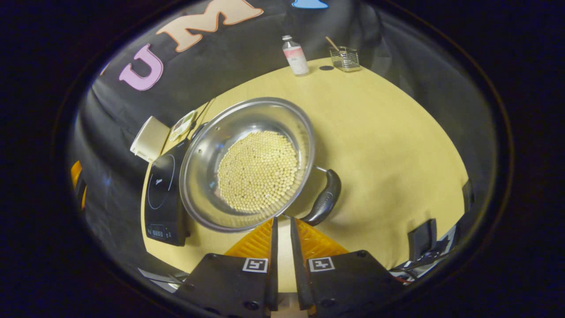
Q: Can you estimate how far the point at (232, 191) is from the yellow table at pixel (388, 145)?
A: 0.311 m
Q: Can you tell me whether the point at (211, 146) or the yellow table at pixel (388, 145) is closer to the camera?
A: The yellow table at pixel (388, 145)
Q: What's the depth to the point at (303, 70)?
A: 0.372 m
